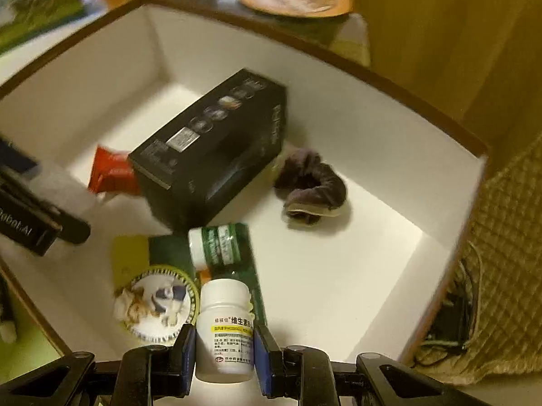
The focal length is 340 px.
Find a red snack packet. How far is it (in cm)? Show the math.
Position in the image: (112, 175)
Edges: (114, 192), (122, 152)
Size in the image = sqrt((122 - 114)^2 + (192 - 152)^2) = 41 px
Real size ≈ 3.6 cm
Distance = focal length * real size / size in the image = 340 * 3.6 / 41 = 29.9 cm
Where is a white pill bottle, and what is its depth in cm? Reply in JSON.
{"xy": [223, 359], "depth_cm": 12.3}
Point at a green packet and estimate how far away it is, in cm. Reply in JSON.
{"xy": [160, 275], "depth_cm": 25.6}
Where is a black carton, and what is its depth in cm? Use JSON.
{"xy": [191, 168], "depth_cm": 20.3}
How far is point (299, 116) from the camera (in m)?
0.266
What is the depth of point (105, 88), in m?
0.308
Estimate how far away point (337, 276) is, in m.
0.249
